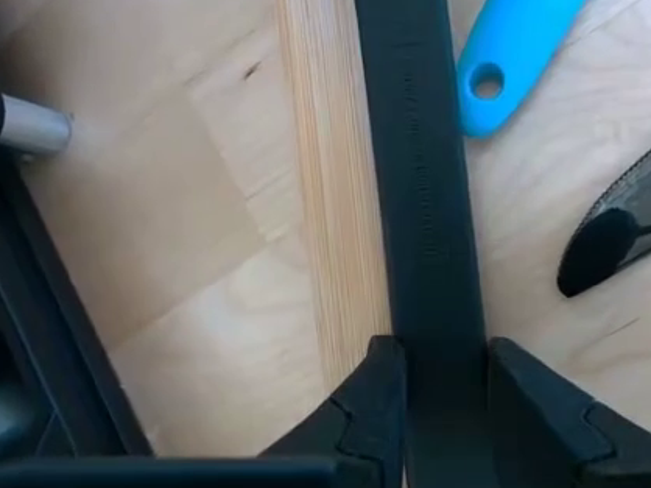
(1) My hand camera: how far up or down to the black handle seen at (416, 172) from my aim (cm)?
Solution: Jog 4.0 cm up.
(2) How far do I need to slide sideways to line up with the black handle seen at (416, 172) (cm)?
Solution: 0.6 cm to the left or so.
(3) What's the distance to the black handle seen at (416, 172) from the camera position (cm)?
Solution: About 9.8 cm from the camera.
